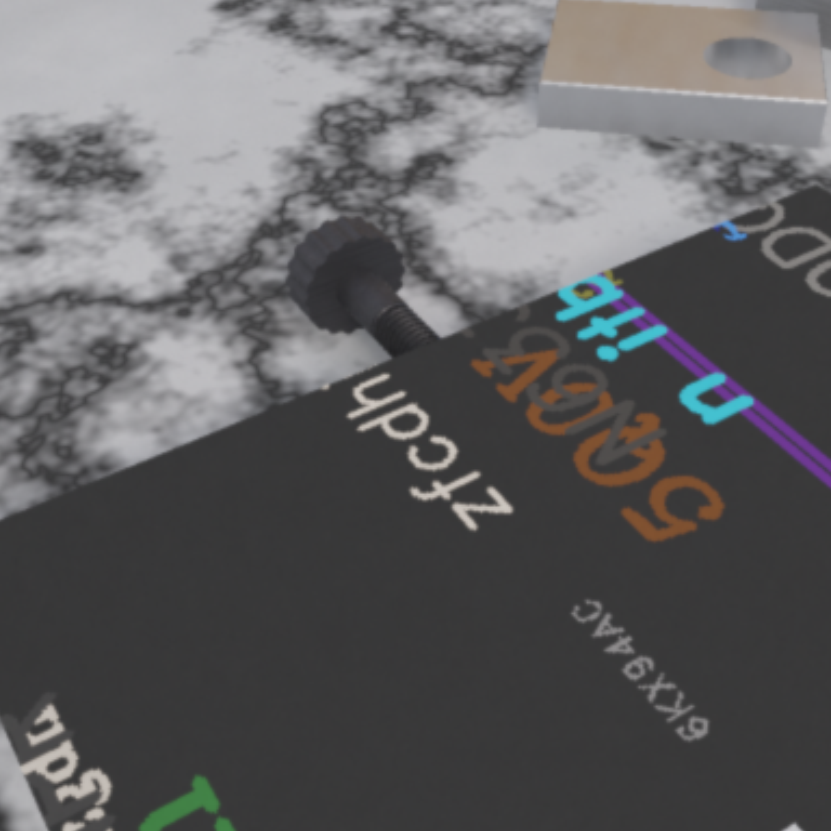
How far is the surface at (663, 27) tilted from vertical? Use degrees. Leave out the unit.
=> 90
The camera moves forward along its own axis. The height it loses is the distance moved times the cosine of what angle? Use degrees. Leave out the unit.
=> 47
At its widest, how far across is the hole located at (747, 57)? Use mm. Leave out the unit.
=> 23
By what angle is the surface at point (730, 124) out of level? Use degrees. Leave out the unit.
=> 90
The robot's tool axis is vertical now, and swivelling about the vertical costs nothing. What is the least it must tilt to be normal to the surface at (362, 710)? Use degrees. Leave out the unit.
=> 0
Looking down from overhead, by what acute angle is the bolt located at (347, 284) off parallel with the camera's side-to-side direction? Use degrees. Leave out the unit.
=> 59
